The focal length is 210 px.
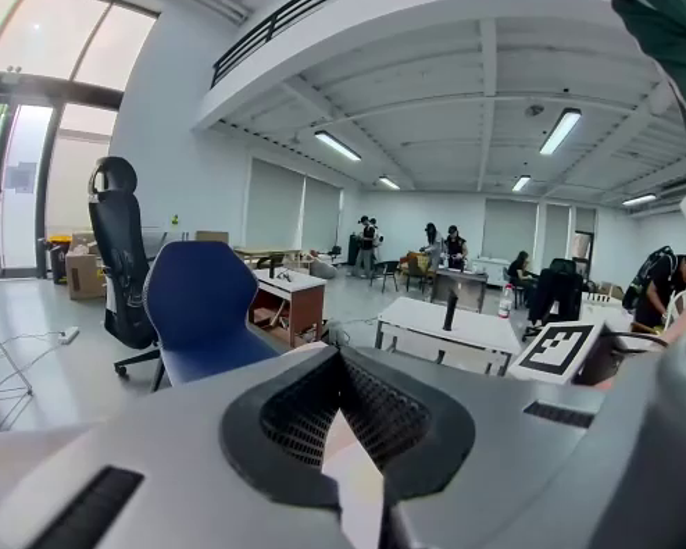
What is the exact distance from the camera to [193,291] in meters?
0.693

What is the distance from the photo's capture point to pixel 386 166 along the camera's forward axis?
4000mm

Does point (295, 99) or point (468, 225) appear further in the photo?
point (468, 225)

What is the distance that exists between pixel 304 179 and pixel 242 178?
168.5cm

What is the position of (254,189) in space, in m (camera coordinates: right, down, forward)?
(-1.662, -1.569, 3.532)

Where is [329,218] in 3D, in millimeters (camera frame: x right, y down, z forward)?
(-346, -1464, 5373)

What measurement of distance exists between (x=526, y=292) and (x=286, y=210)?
17.506 ft

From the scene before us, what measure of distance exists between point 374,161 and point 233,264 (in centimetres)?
390.0

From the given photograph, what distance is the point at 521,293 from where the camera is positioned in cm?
371.0

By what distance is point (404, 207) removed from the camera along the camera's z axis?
16.635 feet

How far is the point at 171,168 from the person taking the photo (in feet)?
7.202

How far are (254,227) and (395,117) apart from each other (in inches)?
120.43

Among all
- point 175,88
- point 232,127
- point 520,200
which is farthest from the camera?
point 520,200

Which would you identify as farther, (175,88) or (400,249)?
(400,249)

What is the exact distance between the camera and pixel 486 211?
441.6 centimetres

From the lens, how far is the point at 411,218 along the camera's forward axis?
5.041 m

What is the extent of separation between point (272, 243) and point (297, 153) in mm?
2072

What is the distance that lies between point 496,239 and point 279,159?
17.333 feet

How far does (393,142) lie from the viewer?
3153 millimetres

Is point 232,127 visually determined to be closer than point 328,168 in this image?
Yes

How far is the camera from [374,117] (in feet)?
7.854

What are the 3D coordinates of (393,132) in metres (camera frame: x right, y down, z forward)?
(0.818, -2.194, 2.787)

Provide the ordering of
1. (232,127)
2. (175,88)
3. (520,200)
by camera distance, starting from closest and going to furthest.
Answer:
(175,88), (232,127), (520,200)
